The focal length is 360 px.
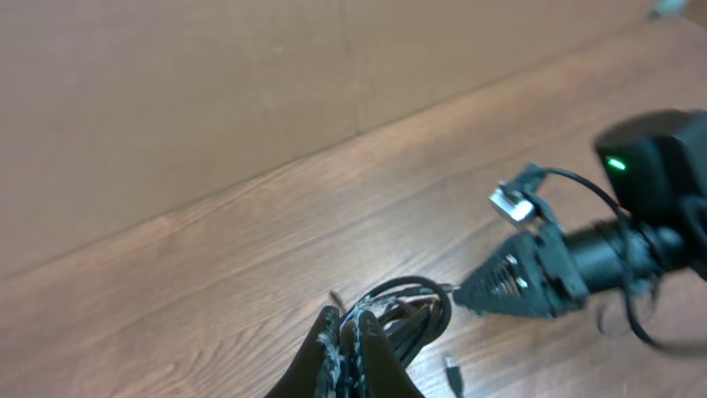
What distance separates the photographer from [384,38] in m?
0.538

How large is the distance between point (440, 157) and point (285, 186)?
27.8 cm

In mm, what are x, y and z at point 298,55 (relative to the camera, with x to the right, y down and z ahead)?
(-79, -202, 503)

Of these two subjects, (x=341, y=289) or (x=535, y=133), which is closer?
(x=341, y=289)

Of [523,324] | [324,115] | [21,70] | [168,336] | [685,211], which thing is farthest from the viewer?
[324,115]

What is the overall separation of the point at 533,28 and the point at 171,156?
662mm

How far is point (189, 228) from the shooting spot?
0.608m

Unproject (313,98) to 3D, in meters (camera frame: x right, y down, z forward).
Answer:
(-0.066, -0.161, 0.572)

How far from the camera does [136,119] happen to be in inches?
18.77

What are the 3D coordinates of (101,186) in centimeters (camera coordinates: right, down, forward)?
(-38.2, -2.0, 53.5)

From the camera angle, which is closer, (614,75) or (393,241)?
(393,241)

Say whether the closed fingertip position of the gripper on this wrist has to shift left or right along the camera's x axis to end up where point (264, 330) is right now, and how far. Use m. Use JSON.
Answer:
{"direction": "left", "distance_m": 0.127}

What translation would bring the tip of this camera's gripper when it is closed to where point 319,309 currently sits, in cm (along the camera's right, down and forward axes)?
(-4.9, 12.3, 41.9)

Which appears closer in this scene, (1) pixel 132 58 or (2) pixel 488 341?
(1) pixel 132 58

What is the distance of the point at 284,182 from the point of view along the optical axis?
0.639 m

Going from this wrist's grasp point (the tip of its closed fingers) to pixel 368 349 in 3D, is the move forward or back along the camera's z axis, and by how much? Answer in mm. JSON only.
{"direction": "back", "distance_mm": 25}

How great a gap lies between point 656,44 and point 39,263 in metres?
1.239

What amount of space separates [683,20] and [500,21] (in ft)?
1.593

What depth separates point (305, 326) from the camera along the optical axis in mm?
504

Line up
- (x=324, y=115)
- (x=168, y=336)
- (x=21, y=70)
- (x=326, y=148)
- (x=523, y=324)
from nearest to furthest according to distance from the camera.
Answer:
1. (x=21, y=70)
2. (x=523, y=324)
3. (x=168, y=336)
4. (x=324, y=115)
5. (x=326, y=148)

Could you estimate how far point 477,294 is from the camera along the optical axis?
0.320m

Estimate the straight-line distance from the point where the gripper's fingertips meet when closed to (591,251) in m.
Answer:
0.272

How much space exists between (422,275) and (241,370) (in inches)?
11.12

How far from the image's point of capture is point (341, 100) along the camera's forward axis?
23.54 inches

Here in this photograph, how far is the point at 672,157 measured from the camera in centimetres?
24.2

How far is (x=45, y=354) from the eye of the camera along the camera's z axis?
52.0cm

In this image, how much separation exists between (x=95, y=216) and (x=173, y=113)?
0.236m
